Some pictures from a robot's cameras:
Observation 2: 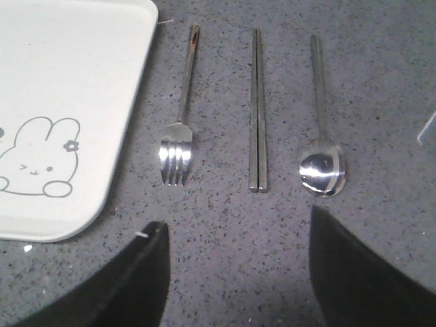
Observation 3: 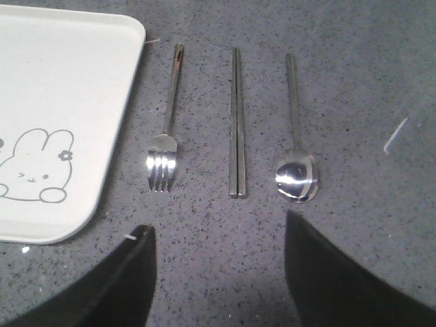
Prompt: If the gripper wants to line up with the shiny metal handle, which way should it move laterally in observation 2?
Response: right

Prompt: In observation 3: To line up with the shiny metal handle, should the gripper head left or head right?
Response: right

